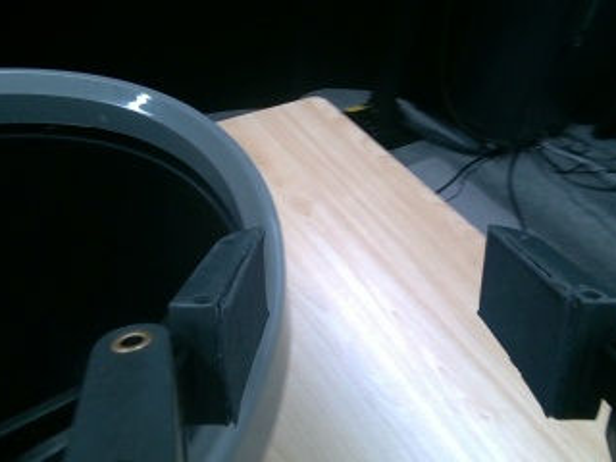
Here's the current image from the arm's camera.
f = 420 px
Question: Compare the depth of the spot at (445, 24) and the spot at (605, 139). Which is farther?
[A] the spot at (605, 139)
[B] the spot at (445, 24)
Answer: A

Question: Next, the distance between the spot at (382, 114) and the spot at (147, 58).
[A] 0.34 m
[B] 0.94 m
[C] 0.20 m
[D] 0.56 m
Answer: B

Question: From the camera, how far is the spot at (382, 114)?
[A] 3.16 m
[B] 1.80 m
Answer: B

